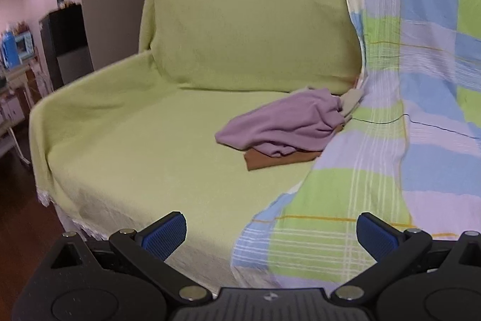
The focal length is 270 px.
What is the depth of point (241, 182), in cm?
45.2
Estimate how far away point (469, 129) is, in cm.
45.6
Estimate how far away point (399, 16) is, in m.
0.569
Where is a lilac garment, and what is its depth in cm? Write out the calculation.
Location: (303, 120)
Edges: (216, 140), (341, 114)
Size in pixels = √((341 − 216)² + (140 − 114)²) = 128 px
True size ≈ 26.2 cm
Distance from the camera = focal length × true size ÷ size in pixels = 270 × 26.2 ÷ 128 = 55.3 cm
